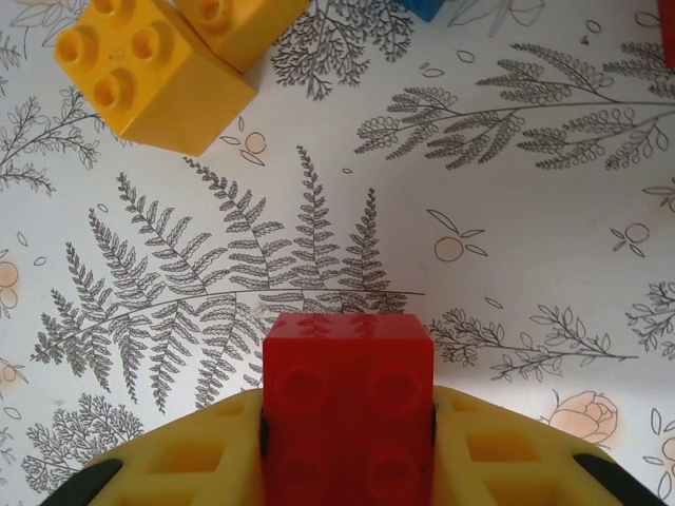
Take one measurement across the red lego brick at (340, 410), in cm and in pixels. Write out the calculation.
Physical size ≈ 3.3 cm
Edges: (264, 410), (432, 410)
Size in pixels = 432 - 264 = 168 px
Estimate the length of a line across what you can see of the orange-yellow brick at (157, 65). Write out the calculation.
Physical size ≈ 3.4 cm
Edges: (104, 118), (193, 31)
Size in pixels = sqrt((193 - 104)^2 + (118 - 31)^2) = 124 px
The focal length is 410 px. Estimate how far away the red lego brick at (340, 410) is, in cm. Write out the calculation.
Distance from the camera = focal length * physical size / size in pixels = 410 * 3.3 / 168 = 8.1 cm
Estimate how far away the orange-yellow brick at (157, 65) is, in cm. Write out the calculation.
Distance from the camera = focal length * physical size / size in pixels = 410 * 3.4 / 124 = 11.2 cm
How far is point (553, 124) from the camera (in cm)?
11.8
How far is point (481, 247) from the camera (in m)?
0.126
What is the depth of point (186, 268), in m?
0.151
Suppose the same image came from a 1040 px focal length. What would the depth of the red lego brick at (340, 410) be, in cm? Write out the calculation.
Distance from the camera = focal length * physical size / size in pixels = 1040 * 3.3 / 168 = 20.4 cm
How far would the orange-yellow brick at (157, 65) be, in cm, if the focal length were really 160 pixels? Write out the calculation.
Distance from the camera = focal length * physical size / size in pixels = 160 * 3.4 / 124 = 4.4 cm
